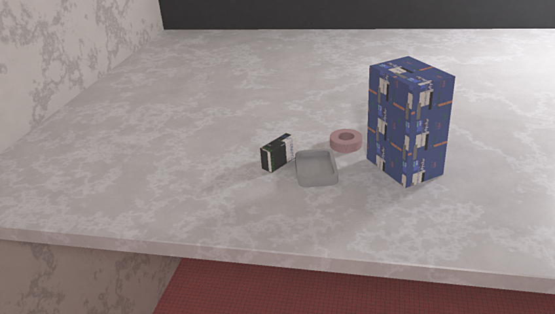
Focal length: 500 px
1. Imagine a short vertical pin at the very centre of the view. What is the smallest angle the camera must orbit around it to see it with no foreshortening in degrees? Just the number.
31
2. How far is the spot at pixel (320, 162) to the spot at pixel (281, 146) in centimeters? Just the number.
7.6
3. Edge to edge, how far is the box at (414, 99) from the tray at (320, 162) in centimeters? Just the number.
6.0
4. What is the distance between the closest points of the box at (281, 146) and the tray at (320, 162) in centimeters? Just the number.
0.7
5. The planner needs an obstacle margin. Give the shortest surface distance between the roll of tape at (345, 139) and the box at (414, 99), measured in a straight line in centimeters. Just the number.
3.3
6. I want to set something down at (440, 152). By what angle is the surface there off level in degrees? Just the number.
90
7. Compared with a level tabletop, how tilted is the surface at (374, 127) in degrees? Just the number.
90
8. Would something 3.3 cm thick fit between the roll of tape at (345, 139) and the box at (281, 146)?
Yep.
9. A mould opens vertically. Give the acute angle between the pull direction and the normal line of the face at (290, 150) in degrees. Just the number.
90
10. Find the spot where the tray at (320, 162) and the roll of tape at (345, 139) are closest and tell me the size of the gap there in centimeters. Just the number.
2.4
